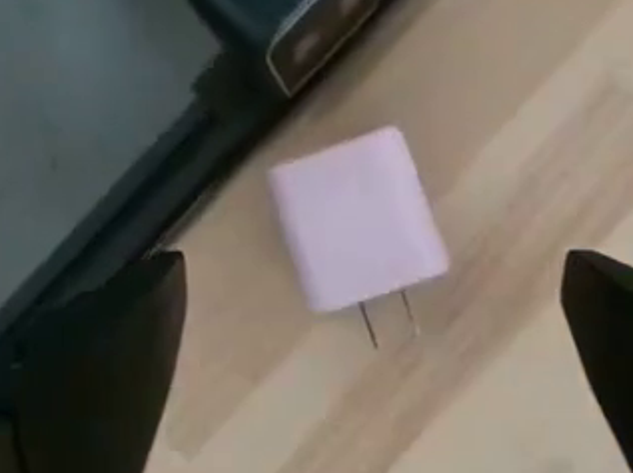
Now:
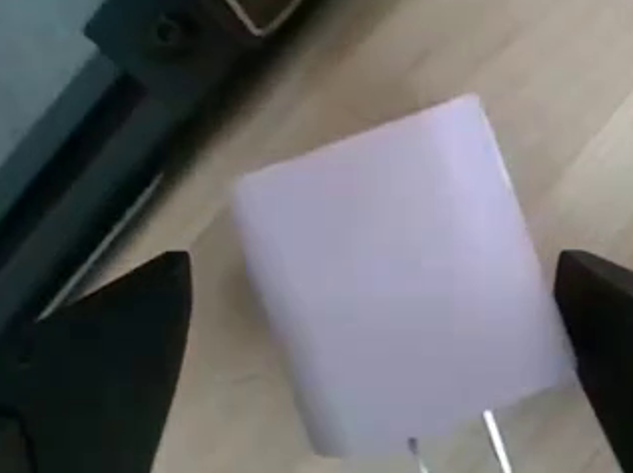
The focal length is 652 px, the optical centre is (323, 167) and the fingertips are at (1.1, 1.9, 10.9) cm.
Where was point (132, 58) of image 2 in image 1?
[219, 104]
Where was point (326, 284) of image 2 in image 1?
[319, 222]
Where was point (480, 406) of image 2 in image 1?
[396, 284]
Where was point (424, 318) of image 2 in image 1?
[370, 239]
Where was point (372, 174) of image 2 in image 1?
[344, 169]
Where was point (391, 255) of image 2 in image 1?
[353, 209]
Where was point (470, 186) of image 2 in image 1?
[394, 175]
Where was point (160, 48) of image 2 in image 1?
[236, 100]
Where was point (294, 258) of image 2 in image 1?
[303, 208]
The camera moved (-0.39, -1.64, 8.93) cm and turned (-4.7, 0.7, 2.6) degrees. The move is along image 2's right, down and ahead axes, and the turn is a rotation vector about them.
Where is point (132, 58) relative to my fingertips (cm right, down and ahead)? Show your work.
Match in image 1: (219, 104)
Lens distortion: small
Without the rotation = (219, 104) rotated by (4.7, -0.7, -2.6) degrees = (206, 54)
Parallax in x = 206 − 132 = 74 px
Pixels from centre = 206 − 323 = -117 px
Depth = (focal length × move right − pixels from centre × move ahead) ÷ parallax = (652 × (-0.39) − (-117) × 8.93) ÷ 74 = (-254.28 − (-1044.81)) ÷ 74 = 790.53 ÷ 74 = 10.7 cm
Right of the camera = (x − centre x) × depth ÷ focal length = (132 − 323) × 10.7 ÷ 652 = -3.1 cm
Down from the camera = (y − centre y) × depth ÷ focal length = (58 − 167) × 10.7 ÷ 652 = -1.8 cm
Offset = (right, down, depth) − fingertips = (-3.1, -1.8, 10.7) − (1.1, 1.9, 10.9) = (-4.2, -3.7, -0.2) cm
Would the fingertips close on that exact spot? no
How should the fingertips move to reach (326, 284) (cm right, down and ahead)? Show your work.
Match in image 1: (319, 222)
Lens distortion: small
Without the rotation = (319, 222) rotated by (4.7, -0.7, -2.6) degrees = (312, 169)
Parallax in y = 169 − 284 = -115 px
Pixels from centre = 169 − 167 = 2 px
Depth = (focal length × move down − pixels from centre × move ahead) ÷ parallax = (652 × (-1.64) − 2 × 8.93) ÷ (-115) = (-1069.28 − 17.86) ÷ (-115) = -1087.14 ÷ (-115) = 9.5 cm
Right of the camera = (x − centre x) × depth ÷ focal length = (326 − 323) × 9.5 ÷ 652 = 0.0 cm
Down from the camera = (y − centre y) × depth ÷ focal length = (284 − 167) × 9.5 ÷ 652 = 1.7 cm
Offset = (right, down, depth) − fingertips = (0.0, 1.7, 9.5) − (1.1, 1.9, 10.9) = (-1.1, -0.2, -1.4) cm
Would the fingertips close on that exact spot? yes
